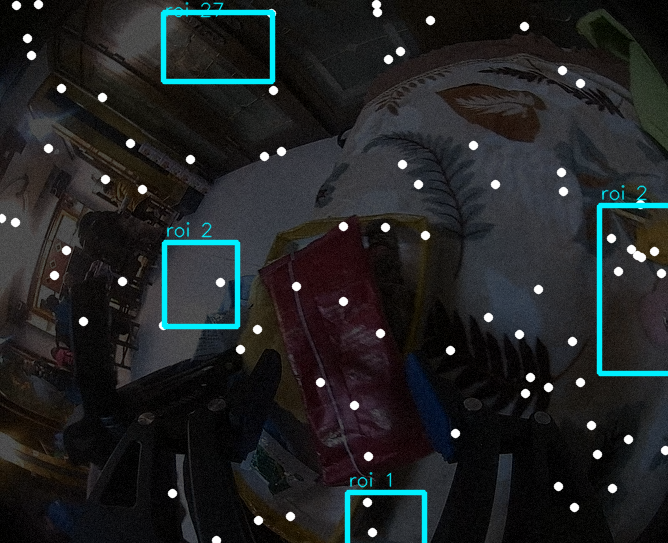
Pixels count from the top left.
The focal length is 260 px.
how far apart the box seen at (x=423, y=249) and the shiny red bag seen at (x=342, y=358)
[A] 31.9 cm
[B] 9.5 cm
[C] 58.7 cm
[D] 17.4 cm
[B]
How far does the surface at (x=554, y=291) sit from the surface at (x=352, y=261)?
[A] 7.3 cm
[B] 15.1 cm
[B]
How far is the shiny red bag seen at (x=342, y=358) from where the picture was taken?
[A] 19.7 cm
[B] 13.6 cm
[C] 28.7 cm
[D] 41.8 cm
[B]
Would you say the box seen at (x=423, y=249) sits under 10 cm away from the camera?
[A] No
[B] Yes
[A]
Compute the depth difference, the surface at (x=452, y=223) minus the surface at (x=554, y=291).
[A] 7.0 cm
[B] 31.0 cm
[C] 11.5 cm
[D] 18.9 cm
[A]
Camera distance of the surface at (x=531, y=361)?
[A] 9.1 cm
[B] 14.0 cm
[B]
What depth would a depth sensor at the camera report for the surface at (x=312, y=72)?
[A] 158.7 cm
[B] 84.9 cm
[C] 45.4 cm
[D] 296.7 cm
[B]
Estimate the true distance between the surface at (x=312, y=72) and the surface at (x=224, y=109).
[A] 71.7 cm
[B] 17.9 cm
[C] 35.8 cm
[A]
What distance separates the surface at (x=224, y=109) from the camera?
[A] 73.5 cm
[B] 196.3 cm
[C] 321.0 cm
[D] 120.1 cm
[D]
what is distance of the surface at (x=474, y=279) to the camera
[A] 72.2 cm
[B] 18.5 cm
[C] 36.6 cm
[B]
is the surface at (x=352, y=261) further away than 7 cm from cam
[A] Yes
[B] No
[A]
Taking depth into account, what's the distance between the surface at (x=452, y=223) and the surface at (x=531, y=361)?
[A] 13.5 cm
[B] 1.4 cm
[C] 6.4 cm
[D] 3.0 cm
[A]
